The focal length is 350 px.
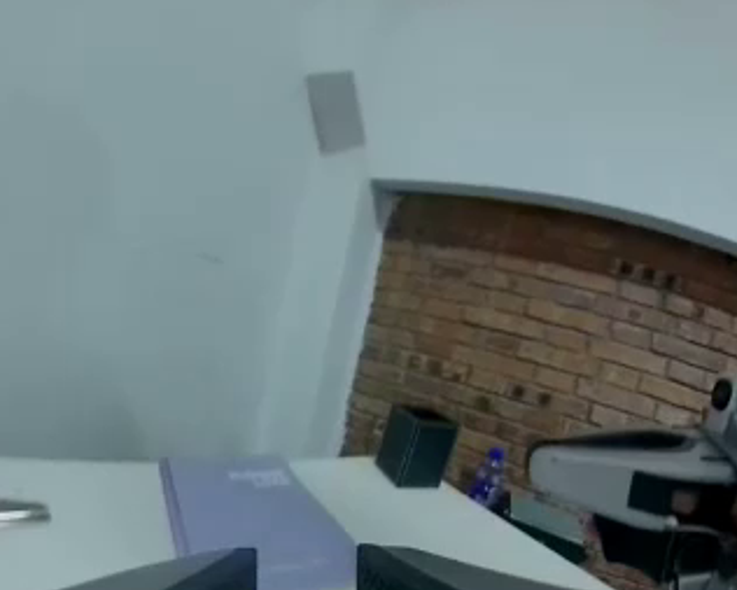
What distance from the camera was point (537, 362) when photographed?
3.550ft

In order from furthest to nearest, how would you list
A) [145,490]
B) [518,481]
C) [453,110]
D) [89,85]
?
[453,110] > [518,481] > [89,85] > [145,490]

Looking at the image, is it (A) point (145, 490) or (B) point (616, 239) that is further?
(B) point (616, 239)

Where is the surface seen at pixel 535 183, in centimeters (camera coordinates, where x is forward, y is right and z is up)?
(101.8, 48.2, 33.4)

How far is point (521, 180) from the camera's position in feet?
3.392

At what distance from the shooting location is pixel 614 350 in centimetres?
100.7

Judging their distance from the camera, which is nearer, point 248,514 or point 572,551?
point 248,514

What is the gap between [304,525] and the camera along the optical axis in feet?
1.172

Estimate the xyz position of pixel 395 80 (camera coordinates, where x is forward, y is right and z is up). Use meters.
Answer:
(1.213, 0.109, 0.755)

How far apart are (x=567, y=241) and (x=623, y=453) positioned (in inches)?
43.72

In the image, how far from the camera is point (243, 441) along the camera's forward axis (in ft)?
3.344

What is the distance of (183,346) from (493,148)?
1040mm

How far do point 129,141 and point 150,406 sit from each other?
0.574m

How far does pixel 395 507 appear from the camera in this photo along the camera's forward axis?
0.480m

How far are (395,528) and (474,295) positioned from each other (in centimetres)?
88.7

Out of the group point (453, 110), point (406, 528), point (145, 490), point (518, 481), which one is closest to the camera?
point (145, 490)

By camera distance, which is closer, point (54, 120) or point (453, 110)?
point (54, 120)

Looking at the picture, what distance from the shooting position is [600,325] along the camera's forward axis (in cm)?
103.6

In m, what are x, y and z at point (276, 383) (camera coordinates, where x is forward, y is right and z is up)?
(1.127, -0.307, -0.293)

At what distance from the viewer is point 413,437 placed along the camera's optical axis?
0.556 metres

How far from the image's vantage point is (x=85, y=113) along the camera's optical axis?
495 mm

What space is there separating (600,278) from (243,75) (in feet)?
3.801

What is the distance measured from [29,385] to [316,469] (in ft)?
1.765
